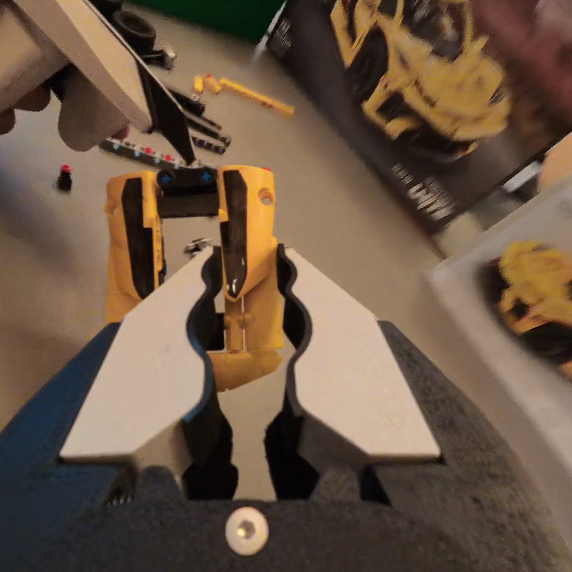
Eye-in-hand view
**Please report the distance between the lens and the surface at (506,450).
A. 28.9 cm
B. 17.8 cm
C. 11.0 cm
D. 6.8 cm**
D

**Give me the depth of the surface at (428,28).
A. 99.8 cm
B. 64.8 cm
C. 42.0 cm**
C

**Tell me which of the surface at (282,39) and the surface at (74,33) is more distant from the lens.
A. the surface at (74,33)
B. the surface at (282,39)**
B

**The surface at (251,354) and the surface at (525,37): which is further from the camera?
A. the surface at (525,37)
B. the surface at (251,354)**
A

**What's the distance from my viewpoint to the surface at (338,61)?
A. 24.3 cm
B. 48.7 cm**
B

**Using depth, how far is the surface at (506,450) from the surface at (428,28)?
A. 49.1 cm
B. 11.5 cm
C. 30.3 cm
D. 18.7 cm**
A

